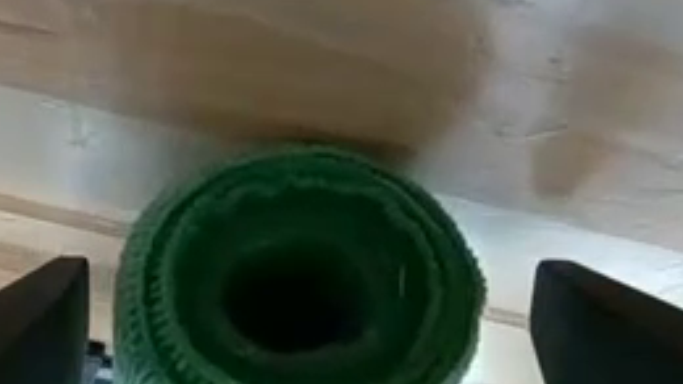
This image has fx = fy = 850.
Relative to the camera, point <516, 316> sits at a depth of 5.9 inches.
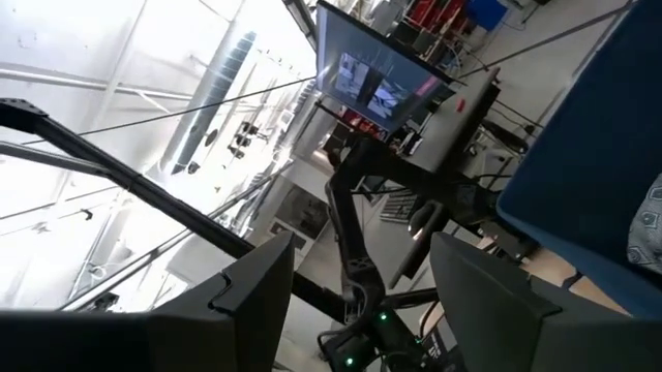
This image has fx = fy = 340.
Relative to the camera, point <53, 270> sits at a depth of 139.0 inches.
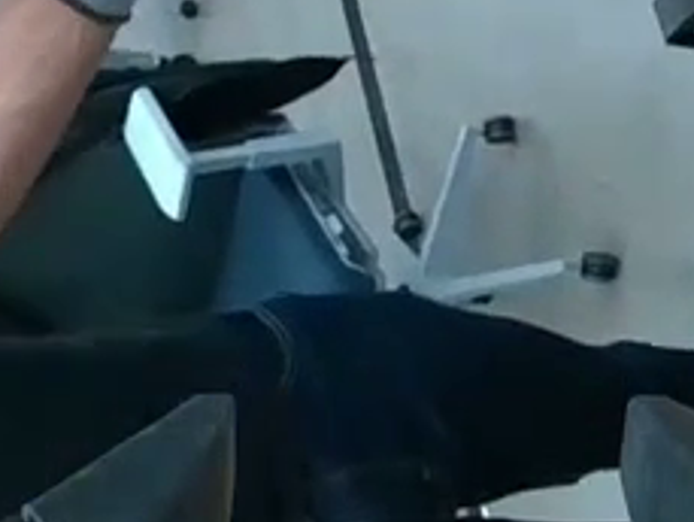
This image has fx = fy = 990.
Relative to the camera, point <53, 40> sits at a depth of 18.4 inches.
